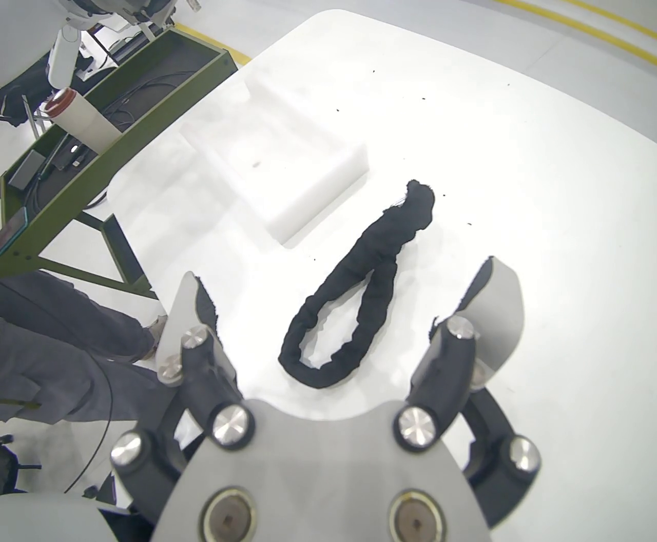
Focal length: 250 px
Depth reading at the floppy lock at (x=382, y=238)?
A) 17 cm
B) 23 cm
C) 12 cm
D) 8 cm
B
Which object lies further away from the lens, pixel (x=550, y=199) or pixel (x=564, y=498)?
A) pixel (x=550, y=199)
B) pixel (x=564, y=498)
A
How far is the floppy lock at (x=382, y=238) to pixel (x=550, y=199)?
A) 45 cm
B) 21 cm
B
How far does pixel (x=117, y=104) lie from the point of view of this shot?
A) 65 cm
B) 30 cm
A
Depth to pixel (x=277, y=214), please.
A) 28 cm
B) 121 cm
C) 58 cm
A
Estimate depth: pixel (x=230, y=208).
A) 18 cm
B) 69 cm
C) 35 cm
C
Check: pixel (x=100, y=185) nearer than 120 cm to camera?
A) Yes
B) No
A
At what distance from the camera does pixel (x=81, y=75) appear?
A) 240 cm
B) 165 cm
A
